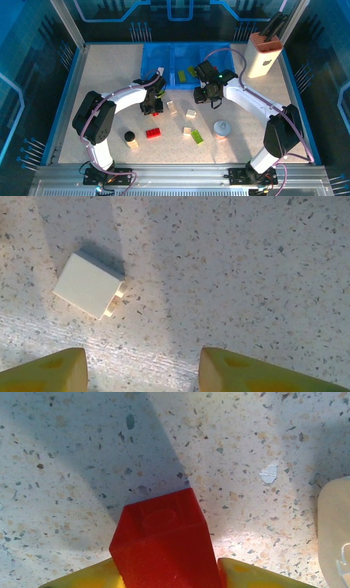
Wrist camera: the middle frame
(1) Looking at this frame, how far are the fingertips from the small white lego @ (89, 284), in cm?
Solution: 11.8
